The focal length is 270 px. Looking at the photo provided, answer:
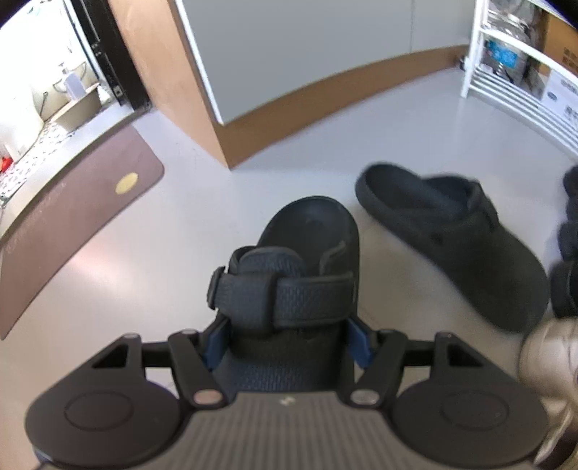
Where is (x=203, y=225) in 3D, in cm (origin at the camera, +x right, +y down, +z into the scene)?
(-12.3, -4.3, 37.2)

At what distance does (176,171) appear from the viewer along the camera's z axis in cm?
44.7

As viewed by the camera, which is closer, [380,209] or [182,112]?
[380,209]

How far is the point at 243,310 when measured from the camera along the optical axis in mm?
111

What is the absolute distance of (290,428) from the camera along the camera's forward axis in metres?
0.049

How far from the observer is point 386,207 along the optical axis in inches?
11.28

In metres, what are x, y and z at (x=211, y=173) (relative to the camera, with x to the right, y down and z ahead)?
(-0.131, -0.139, 0.429)

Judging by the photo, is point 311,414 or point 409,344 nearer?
point 311,414

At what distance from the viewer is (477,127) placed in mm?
431

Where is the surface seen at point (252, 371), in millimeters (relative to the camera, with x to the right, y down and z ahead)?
(-16, 53, 112)

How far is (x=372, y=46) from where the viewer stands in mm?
387

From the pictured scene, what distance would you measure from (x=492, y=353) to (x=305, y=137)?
1.447 ft

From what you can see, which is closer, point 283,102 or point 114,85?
point 283,102

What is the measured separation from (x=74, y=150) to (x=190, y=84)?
63.4 centimetres

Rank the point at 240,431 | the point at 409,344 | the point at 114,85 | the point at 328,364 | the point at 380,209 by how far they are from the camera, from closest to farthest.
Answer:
1. the point at 240,431
2. the point at 409,344
3. the point at 328,364
4. the point at 380,209
5. the point at 114,85

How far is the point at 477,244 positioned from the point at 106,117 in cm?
106.4

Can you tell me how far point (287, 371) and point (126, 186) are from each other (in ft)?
1.672

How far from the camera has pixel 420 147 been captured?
40.5 cm

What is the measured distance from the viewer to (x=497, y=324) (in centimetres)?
20.8

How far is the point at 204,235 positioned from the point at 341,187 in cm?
20.8

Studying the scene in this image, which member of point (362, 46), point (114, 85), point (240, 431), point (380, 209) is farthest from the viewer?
point (114, 85)

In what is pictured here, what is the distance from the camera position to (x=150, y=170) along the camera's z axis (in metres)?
0.465

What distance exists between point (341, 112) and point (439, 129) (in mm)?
203
